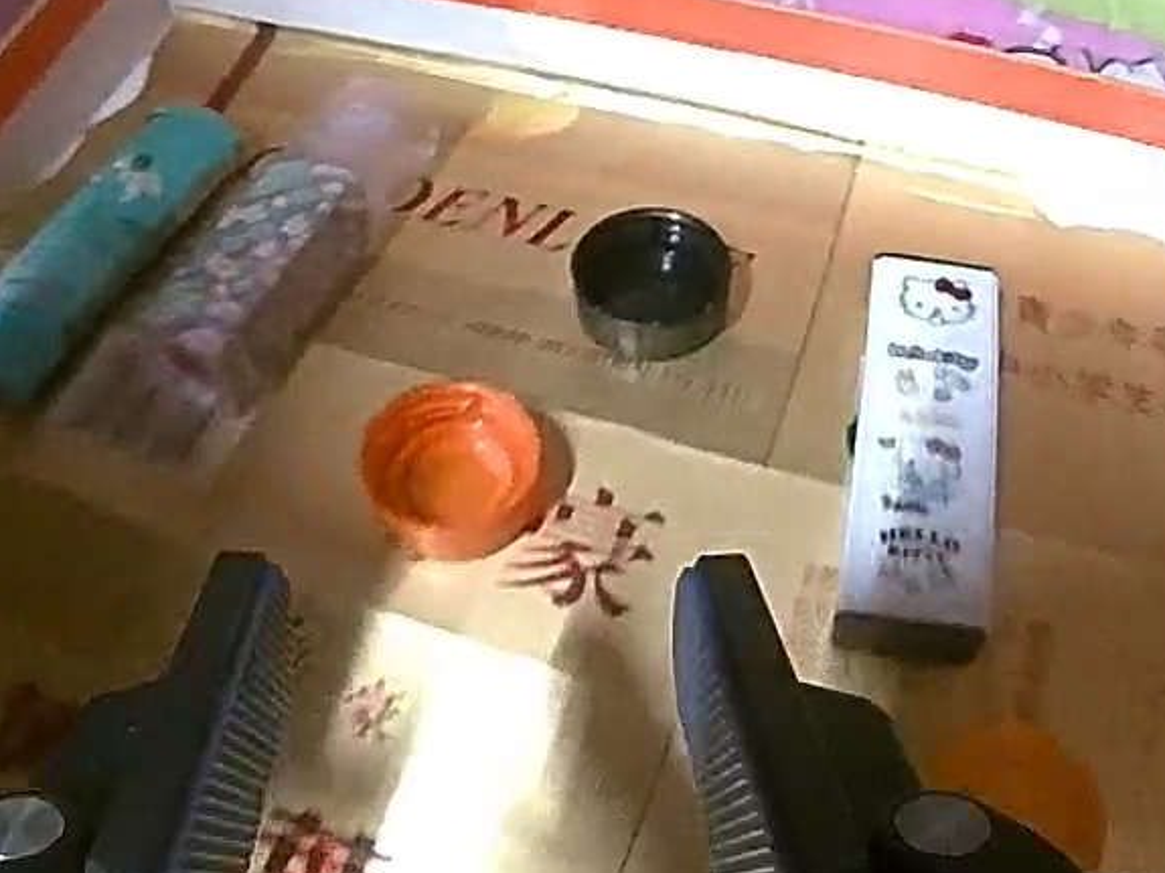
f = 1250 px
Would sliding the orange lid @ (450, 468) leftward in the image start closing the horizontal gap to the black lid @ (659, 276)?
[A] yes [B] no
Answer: B
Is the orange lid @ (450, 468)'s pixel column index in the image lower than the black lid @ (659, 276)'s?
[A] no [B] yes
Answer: B
